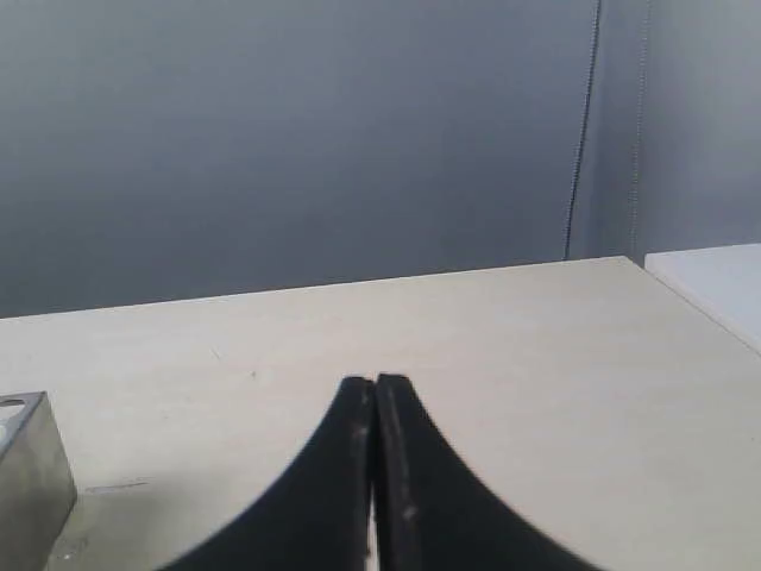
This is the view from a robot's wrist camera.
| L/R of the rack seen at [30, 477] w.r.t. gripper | left |
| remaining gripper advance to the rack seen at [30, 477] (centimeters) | 18.1 |
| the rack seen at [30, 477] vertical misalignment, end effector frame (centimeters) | 16.8 down |
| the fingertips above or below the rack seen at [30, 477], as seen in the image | above |
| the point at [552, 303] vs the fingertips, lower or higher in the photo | higher |
